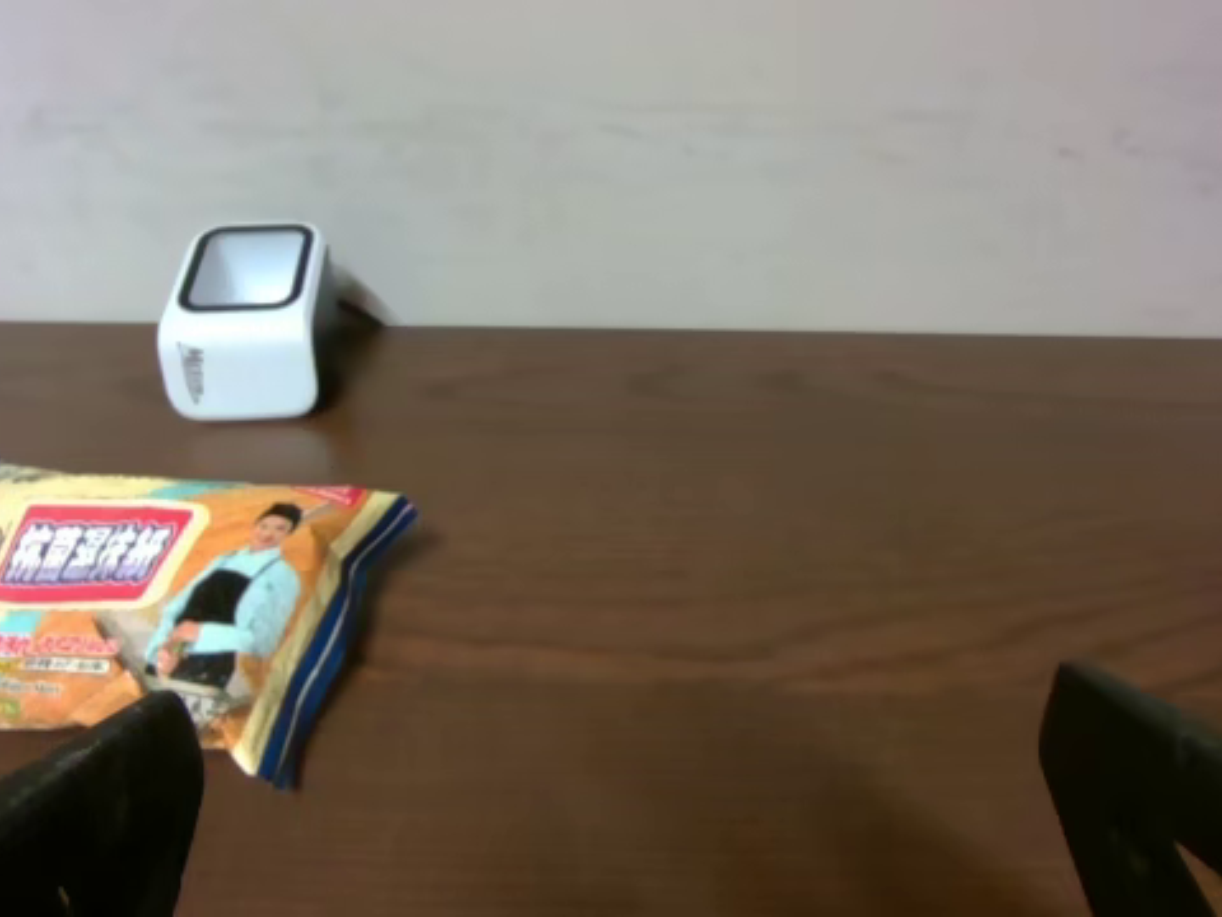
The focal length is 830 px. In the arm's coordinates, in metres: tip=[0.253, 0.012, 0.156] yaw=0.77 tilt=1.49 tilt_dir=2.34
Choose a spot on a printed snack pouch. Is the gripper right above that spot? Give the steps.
Printed snack pouch: pixel (115, 597)
Where the gripper would land: below the image
Offset right in the image ≈ -0.179 m
Offset up in the image ≈ 0.170 m
Image right, in the arm's axes = (cos(yaw), sin(yaw)) = (cos(0.77), sin(0.77)) = (0.718, 0.696)
Image up, in the arm's axes = (-sin(yaw), cos(yaw)) = (-0.696, 0.718)
Move = offset right × image right + offset up × image up = -0.179 × (0.718, 0.696) + 0.170 × (-0.696, 0.718) = (-0.247, -0.003) m
Target = tip + move = (0.253, 0.012) + (-0.247, -0.003) = (0.006, 0.009) m
Distance to move = √((-0.247)² + (-0.003)²) = 0.247 m
Lined up (within 0.02 m)? 0.247 ≥ 0.02, so no
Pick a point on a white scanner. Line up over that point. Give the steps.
White scanner: pixel (243, 317)
Where the gripper would land: below the image
Offset right in the image ≈ -0.207 m
Offset up in the image ≈ 0.379 m
Image right, in the arm's axes = (cos(yaw), sin(yaw)) = (cos(0.77), sin(0.77)) = (0.718, 0.696)
Image up, in the arm's axes = (-sin(yaw), cos(yaw)) = (-0.696, 0.718)
Move = offset right × image right + offset up × image up = -0.207 × (0.718, 0.696) + 0.379 × (-0.696, 0.718) = (-0.412, 0.128) m
Target = tip + move = (0.253, 0.012) + (-0.412, 0.128) = (-0.159, 0.140) m
Distance to move = √((-0.412)² + 0.128²) = 0.431 m
Lined up before moving (within 0.02 m)? 0.431 ≥ 0.02, so no
